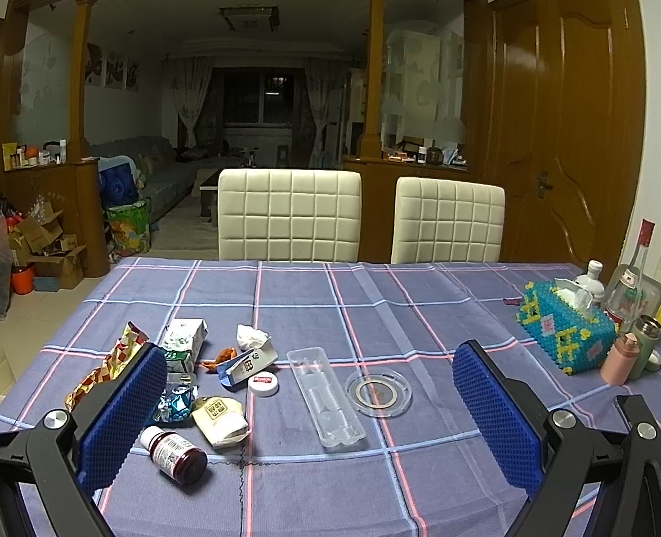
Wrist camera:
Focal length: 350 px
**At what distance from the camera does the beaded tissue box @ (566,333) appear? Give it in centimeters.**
48.8cm

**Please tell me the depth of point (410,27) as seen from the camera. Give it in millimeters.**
2305mm

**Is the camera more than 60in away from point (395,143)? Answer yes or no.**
yes

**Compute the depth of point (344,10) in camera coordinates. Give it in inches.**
122.2in

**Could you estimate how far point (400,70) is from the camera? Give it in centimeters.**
227.3cm

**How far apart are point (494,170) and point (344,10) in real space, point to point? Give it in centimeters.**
263.6cm

